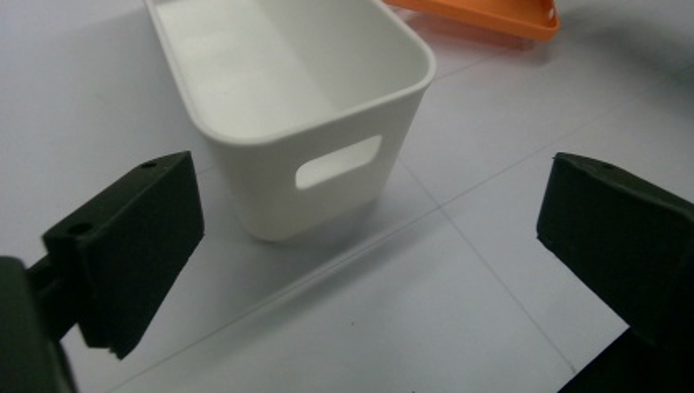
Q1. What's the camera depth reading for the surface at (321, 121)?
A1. Approx. 12.0 centimetres

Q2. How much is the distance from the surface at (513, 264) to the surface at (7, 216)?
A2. Approx. 28.1 centimetres

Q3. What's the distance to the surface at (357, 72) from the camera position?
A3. Approx. 20.0 centimetres

